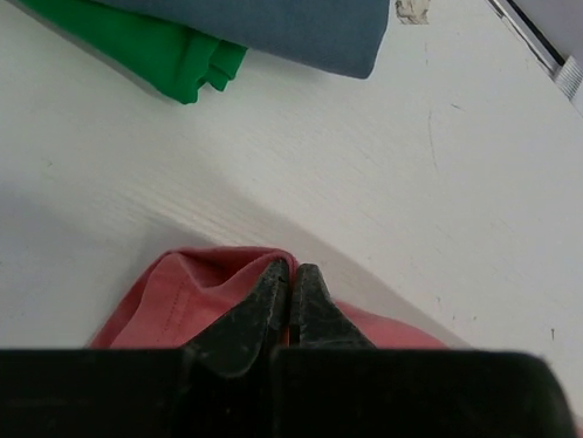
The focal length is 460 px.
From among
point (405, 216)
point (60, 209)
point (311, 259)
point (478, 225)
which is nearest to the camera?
point (60, 209)

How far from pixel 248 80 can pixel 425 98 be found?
0.398ft

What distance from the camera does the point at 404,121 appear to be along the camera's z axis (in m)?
0.287

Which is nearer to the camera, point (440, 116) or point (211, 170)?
point (211, 170)

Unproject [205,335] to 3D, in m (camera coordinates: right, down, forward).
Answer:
(-0.016, 0.022, 0.089)

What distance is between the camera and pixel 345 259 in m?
0.268

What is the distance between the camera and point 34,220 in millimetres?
200

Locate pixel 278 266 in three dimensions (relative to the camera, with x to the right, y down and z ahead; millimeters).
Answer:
(-4, 14, 141)

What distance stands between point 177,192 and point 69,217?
4.8 centimetres

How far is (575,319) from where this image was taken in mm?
365

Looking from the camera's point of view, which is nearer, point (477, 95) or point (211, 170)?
point (211, 170)

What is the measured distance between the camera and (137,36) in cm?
19.8

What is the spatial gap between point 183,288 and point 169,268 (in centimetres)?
1.2

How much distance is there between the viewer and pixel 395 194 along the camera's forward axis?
0.931 feet

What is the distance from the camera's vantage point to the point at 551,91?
35.0cm

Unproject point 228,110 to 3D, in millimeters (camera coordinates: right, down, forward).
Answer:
(-32, -55, 237)

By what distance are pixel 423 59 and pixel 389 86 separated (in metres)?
0.035

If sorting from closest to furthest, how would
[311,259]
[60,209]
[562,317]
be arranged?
[60,209]
[311,259]
[562,317]

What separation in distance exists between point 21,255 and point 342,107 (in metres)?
0.179

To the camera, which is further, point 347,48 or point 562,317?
point 562,317

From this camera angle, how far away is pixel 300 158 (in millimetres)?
255

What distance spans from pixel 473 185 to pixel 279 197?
0.148m

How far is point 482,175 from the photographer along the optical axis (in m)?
0.317
